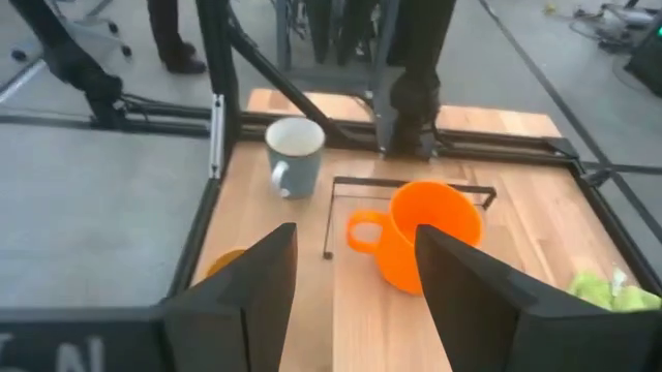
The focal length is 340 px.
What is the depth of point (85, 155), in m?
1.70
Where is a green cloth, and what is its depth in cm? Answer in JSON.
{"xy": [590, 287], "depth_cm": 51.1}
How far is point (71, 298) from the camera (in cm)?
122.7
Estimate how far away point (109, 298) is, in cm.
123.5
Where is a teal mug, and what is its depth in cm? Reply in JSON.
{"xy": [295, 135], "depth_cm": 54.0}
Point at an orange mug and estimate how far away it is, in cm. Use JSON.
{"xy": [428, 203], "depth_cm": 34.5}
